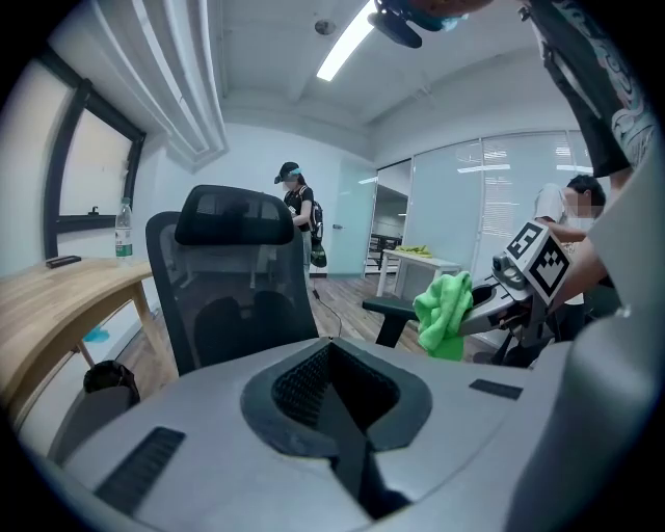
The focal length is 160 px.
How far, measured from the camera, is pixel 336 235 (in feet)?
9.775

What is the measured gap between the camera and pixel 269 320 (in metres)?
0.459

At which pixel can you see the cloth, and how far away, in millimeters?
[446,313], 172 millimeters

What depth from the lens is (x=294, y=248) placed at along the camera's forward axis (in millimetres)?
606

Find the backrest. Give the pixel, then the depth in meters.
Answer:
(234,286), 0.419 meters

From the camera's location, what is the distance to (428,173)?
197.4 centimetres

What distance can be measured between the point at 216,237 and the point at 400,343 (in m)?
1.645

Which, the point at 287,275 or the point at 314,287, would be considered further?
the point at 314,287

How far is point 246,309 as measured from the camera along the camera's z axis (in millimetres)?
422

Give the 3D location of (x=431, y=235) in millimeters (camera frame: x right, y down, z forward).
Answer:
(1474, -401, 2015)

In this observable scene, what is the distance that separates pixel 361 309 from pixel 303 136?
9.970 ft

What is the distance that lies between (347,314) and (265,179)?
2.409 m

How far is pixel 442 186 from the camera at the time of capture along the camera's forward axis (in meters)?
1.808

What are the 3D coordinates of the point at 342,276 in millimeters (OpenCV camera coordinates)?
(263, 288, 3226)

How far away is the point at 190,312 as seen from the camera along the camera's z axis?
1.033 ft

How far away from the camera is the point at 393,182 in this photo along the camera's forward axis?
321.2 cm

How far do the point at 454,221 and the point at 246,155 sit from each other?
3230 millimetres

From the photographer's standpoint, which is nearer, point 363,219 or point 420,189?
point 420,189

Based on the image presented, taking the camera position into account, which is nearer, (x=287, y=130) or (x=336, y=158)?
(x=287, y=130)
